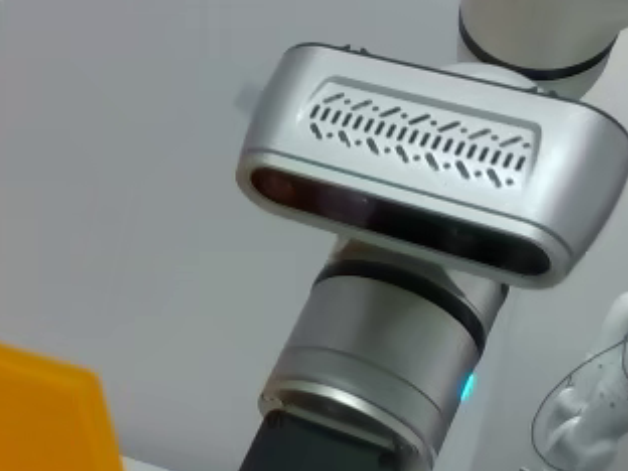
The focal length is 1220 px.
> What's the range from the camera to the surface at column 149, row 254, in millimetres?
Looking through the camera, the surface at column 149, row 254 is about 862 mm away.
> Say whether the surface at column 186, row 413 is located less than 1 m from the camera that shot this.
Yes.
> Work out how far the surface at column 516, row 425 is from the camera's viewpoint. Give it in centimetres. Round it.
Looking through the camera, the surface at column 516, row 425 is about 248 cm away.
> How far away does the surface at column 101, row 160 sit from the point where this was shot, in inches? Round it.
Relative to the camera, the surface at column 101, row 160 sits at a depth of 34 in.
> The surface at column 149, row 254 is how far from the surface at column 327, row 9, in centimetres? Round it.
The segment joining the surface at column 327, row 9 and the surface at column 149, row 254 has a length of 21 cm.
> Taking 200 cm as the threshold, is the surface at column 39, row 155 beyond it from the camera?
No.
